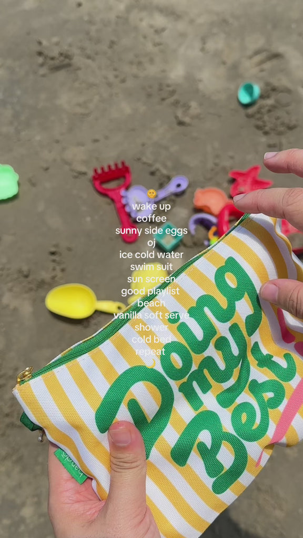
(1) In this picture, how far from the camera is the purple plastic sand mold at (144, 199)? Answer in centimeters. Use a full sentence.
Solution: The purple plastic sand mold at (144, 199) lies at roughly 109.0 cm from the camera.
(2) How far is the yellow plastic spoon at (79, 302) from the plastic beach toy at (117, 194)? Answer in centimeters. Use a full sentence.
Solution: Taking depth into account, the yellow plastic spoon at (79, 302) and the plastic beach toy at (117, 194) are 27.8 cm apart.
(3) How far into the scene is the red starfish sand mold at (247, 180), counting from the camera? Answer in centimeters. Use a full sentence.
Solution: The red starfish sand mold at (247, 180) appears at a camera distance of 110.7 cm.
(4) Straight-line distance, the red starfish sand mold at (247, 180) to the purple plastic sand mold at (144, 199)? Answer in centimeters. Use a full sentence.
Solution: The distance separating the red starfish sand mold at (247, 180) and the purple plastic sand mold at (144, 199) is roughly 26.0 cm.
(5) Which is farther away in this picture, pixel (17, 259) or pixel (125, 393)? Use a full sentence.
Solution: Looking at pixel (17, 259) and pixel (125, 393), the one further back is pixel (17, 259).
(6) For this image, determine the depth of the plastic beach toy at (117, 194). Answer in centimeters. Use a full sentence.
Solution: From where the picture was taken, the plastic beach toy at (117, 194) is about 109.0 cm away.
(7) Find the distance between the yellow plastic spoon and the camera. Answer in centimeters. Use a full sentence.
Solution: From the lens, the yellow plastic spoon is about 102.8 cm away.
